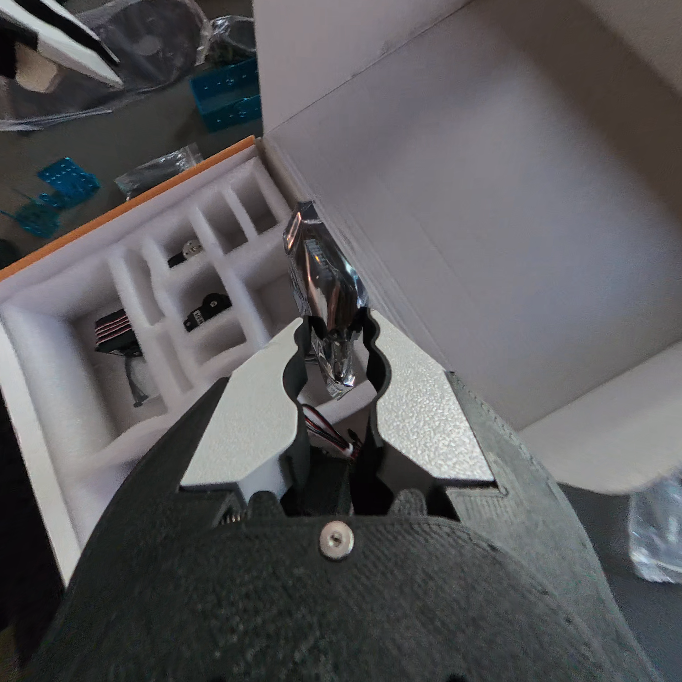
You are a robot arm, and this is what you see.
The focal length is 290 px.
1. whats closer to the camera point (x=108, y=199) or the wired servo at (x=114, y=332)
wired servo at (x=114, y=332)
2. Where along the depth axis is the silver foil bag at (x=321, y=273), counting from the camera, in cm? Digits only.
13.6
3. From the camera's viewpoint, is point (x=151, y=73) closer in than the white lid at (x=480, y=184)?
nope
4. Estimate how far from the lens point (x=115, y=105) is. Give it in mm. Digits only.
380
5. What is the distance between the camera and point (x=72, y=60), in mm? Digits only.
259
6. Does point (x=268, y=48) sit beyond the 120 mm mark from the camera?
yep
